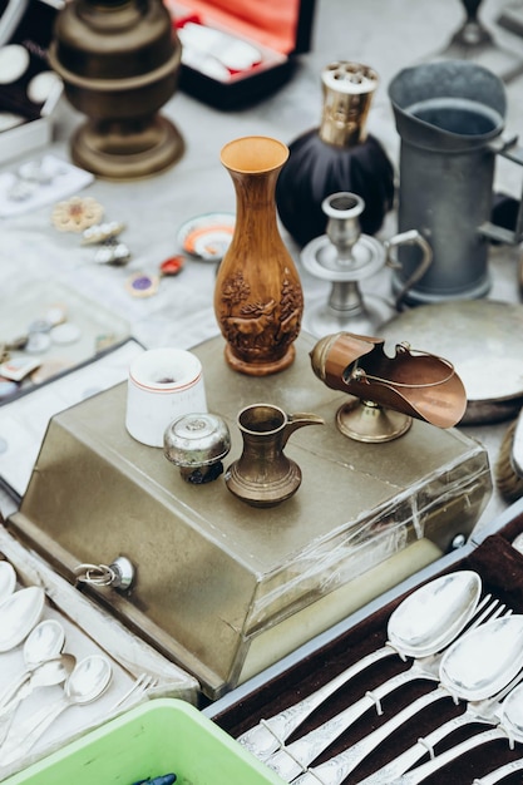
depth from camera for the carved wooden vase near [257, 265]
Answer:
approximately 1.108 m
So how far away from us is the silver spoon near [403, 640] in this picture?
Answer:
approximately 1.048 m
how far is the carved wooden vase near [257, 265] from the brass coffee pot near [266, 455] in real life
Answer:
approximately 0.144 m
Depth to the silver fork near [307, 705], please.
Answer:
approximately 1.014 m
